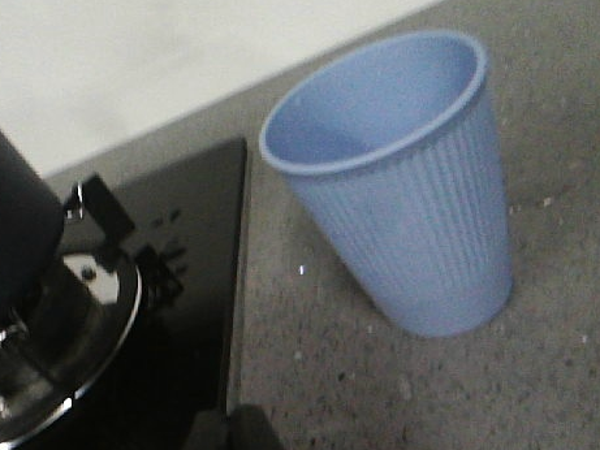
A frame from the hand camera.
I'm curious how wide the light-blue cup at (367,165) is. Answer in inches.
Looks like 2.6 inches.

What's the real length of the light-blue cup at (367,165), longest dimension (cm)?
around 11.5 centimeters

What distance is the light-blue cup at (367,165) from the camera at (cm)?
The light-blue cup at (367,165) sits about 19.7 centimeters away.

